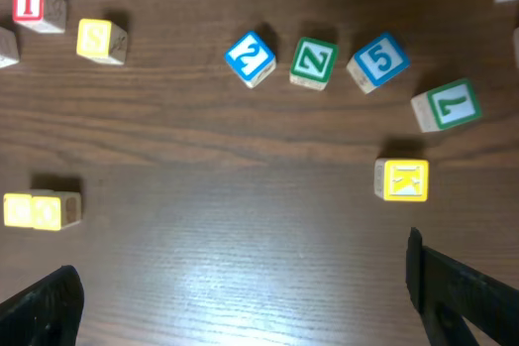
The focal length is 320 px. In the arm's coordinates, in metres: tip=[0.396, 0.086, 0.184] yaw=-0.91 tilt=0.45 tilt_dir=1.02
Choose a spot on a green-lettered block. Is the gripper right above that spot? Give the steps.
Green-lettered block: pixel (315, 54)
Going straight down, the gripper lands at: (271, 204)
Gap right in the picture: about 0.034 m
Gap up in the picture: about 0.119 m
Picture right, in the arm's axes = (cos(yaw), sin(yaw)) = (cos(-0.91), sin(-0.91)) = (0.614, -0.790)
Picture up, in the arm's axes = (-sin(yaw), cos(yaw)) = (0.790, 0.614)
Move = gap right * picture right + gap up * picture up = 0.034 * (0.614, -0.790) + 0.119 * (0.790, 0.614) = (0.115, 0.046) m
Goal = tip + move = (0.396, 0.086) + (0.115, 0.046) = (0.511, 0.132) m
Distance to move = sqrt(0.115^2 + 0.046^2) = 0.124 m
Lined up (within 0.02 m)? 0.124 >= 0.02, so no
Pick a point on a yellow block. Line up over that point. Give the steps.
Yellow block: pixel (95, 29)
Going straight down, the gripper lands at: (271, 204)
Gap right in the picture: about -0.147 m
Gap up in the picture: about 0.148 m
Picture right, in the arm's axes = (cos(yaw), sin(yaw)) = (cos(-0.91), sin(-0.91)) = (0.614, -0.790)
Picture up, in the arm's axes = (-sin(yaw), cos(yaw)) = (0.790, 0.614)
Move = gap right * picture right + gap up * picture up = -0.147 * (0.614, -0.790) + 0.148 * (0.790, 0.614) = (0.027, 0.207) m
Goal = tip + move = (0.396, 0.086) + (0.027, 0.207) = (0.423, 0.293) m
Distance to move = sqrt(0.027^2 + 0.207^2) = 0.209 m
Lined up to begin with (within 0.02 m)? 0.209 >= 0.02, so no
